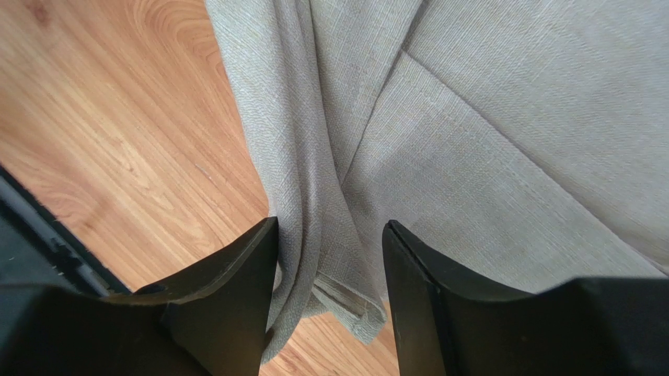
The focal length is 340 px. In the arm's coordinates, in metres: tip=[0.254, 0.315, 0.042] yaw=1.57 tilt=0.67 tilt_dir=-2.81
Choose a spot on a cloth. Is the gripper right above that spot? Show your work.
Cloth: at (456, 116)
Going straight down, the gripper lands at: (328, 225)
Gap right in the picture ≈ 0.052 m
Gap up in the picture ≈ 0.046 m
Picture right, in the arm's axes = (cos(yaw), sin(yaw)) = (cos(1.57), sin(1.57)) = (0.001, 1.000)
Picture up, in the arm's axes = (-sin(yaw), cos(yaw)) = (-1.000, 0.001)
Move = gap right * picture right + gap up * picture up = 0.052 * (0.001, 1.000) + 0.046 * (-1.000, 0.001) = (-0.046, 0.052) m
Target = tip + move = (0.254, 0.315) + (-0.046, 0.052) = (0.208, 0.367) m
Distance to move = sqrt((-0.046)^2 + 0.052^2) = 0.069 m
Lined up (within 0.02 m)? 0.069 >= 0.02, so no
